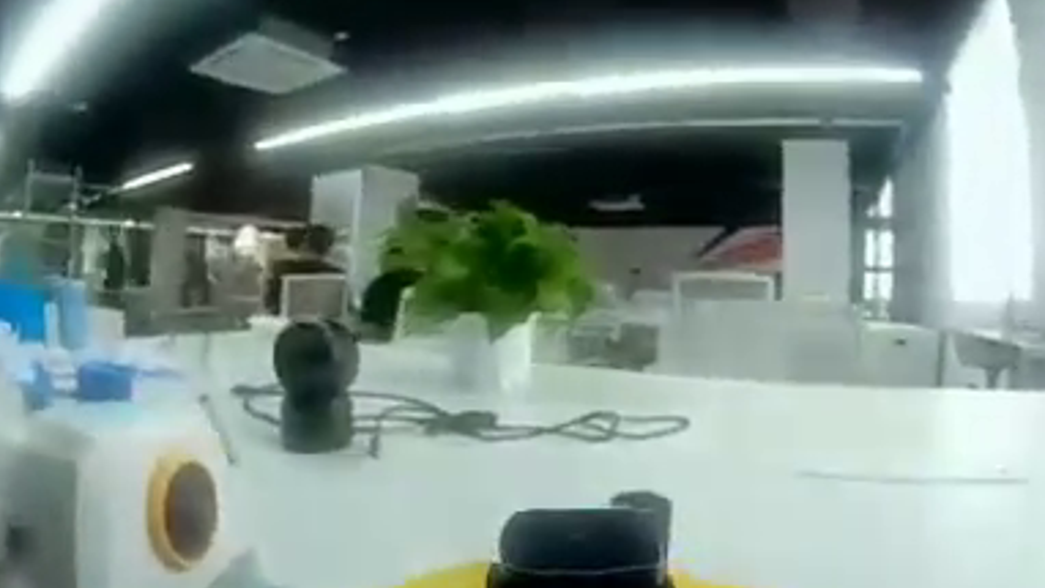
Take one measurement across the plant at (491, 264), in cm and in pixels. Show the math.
Actual span ~ 27.0 cm
Edges: (410, 289), (573, 240)
Apparent span = sqrt((573 - 410)**2 + (289 - 240)**2) = 170 px
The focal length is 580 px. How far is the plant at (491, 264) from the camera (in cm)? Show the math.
Distance from the camera = focal length * actual span / apparent span = 580 * 27.0 / 170 = 92.1 cm
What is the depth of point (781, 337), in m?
1.611
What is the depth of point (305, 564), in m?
0.299
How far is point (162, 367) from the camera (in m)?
0.561
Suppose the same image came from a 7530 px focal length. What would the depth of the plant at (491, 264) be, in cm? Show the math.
Distance from the camera = focal length * actual span / apparent span = 7530 * 27.0 / 170 = 1195.9 cm
